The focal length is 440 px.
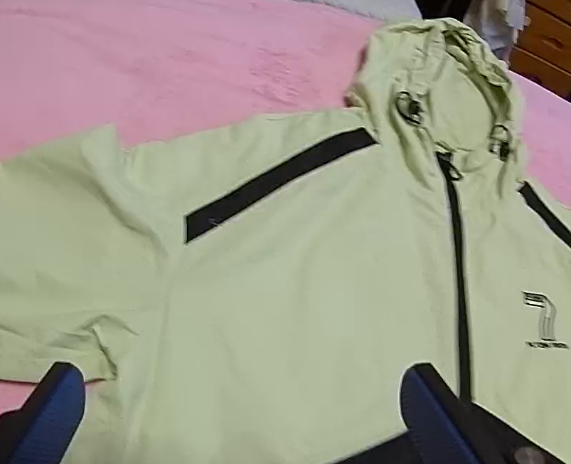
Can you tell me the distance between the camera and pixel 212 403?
0.259 metres

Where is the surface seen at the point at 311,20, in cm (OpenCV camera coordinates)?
(4.1, -29.6, 56.2)

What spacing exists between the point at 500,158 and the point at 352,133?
0.177 meters

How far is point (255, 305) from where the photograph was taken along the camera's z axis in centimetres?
30.4

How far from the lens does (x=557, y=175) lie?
484mm

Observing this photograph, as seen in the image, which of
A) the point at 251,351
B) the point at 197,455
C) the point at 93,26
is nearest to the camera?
the point at 197,455

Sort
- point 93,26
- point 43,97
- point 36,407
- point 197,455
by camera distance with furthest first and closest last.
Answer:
point 93,26 > point 43,97 > point 197,455 > point 36,407

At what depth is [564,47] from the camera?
1.077 meters

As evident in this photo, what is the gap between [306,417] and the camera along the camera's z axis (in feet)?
0.878

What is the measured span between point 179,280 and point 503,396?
0.271m

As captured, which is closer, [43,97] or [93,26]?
[43,97]

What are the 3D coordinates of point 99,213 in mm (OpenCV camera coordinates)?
(-144, -15, 316)

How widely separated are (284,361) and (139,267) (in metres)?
0.123

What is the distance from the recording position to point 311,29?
54.8cm

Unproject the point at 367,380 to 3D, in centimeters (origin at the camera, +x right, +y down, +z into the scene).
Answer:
(6.0, 10.4, 29.1)

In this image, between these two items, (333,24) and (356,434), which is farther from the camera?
(333,24)

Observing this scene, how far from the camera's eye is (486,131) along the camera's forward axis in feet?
1.490

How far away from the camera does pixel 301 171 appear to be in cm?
38.2

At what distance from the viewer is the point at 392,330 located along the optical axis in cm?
31.8

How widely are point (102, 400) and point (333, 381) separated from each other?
154 mm

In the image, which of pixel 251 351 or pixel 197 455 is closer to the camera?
pixel 197 455

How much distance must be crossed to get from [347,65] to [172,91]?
0.721 feet

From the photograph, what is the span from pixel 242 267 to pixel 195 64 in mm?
267
